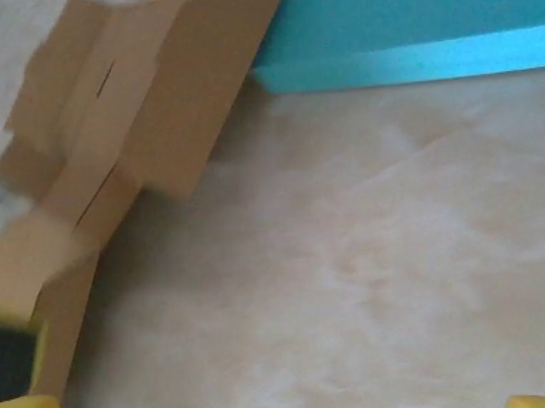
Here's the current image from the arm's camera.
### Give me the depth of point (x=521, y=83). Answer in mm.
280 millimeters

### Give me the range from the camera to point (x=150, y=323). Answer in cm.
37.8 centimeters

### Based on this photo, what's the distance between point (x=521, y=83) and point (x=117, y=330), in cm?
30.1 centimeters

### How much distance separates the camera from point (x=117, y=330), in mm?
394 millimeters

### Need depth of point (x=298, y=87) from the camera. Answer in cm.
35.9 centimeters

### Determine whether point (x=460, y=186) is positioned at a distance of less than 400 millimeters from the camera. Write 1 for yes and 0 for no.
1

